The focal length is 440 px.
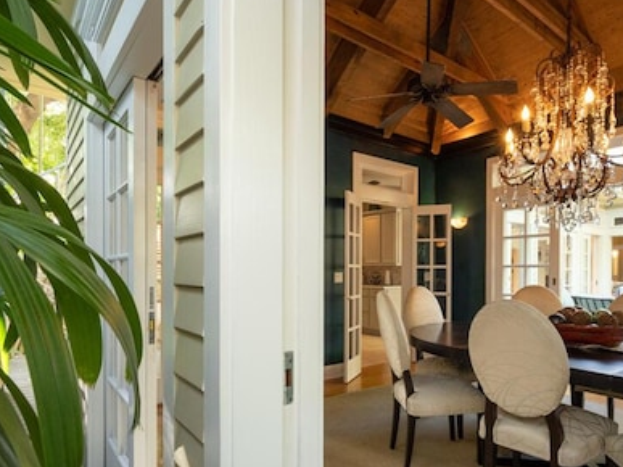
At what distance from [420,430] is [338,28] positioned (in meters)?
3.48

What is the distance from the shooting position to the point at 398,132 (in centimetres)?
592

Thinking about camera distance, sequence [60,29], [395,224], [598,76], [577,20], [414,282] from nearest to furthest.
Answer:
[60,29] → [598,76] → [577,20] → [414,282] → [395,224]

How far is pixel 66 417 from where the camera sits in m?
0.38

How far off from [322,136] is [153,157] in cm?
118

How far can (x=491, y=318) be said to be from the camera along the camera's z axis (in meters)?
1.94

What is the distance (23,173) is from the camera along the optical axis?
0.64m

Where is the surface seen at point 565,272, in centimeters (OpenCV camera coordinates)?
(312, 49, 519)

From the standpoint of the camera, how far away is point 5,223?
17.3 inches

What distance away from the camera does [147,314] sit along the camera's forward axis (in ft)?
6.09

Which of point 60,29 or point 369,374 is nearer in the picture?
point 60,29

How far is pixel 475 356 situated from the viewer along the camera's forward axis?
2.02 m

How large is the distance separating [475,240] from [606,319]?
3.53m

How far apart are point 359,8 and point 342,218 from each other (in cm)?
216

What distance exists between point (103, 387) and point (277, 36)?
2.03 metres

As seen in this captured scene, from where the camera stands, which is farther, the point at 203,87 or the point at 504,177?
the point at 504,177

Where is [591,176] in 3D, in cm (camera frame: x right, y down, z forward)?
(199, -40, 306)

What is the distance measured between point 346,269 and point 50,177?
136 inches

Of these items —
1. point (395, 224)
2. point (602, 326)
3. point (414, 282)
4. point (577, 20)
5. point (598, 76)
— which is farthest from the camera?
point (395, 224)

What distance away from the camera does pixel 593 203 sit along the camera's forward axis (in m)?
3.22

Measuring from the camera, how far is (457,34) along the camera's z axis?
512 centimetres

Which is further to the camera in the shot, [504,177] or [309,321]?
[504,177]

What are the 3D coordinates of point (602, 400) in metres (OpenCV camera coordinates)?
(2.70, 1.54, 3.81)
